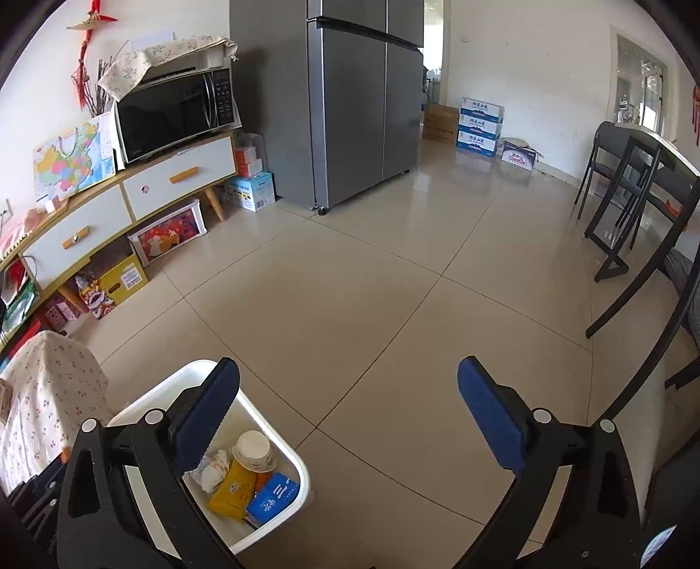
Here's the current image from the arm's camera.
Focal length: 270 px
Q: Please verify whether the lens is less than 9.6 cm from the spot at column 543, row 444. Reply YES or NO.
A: YES
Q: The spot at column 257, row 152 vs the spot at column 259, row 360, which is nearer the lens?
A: the spot at column 259, row 360
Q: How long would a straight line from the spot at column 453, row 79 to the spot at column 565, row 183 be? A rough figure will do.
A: approximately 161 cm
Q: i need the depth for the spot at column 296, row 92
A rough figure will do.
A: approximately 80 cm
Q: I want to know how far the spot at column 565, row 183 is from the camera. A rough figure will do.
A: approximately 191 cm
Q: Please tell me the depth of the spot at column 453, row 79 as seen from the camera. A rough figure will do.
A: approximately 212 cm
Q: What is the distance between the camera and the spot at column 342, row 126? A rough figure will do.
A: approximately 91 cm
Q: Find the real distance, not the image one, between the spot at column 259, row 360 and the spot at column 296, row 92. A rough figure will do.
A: approximately 92 cm
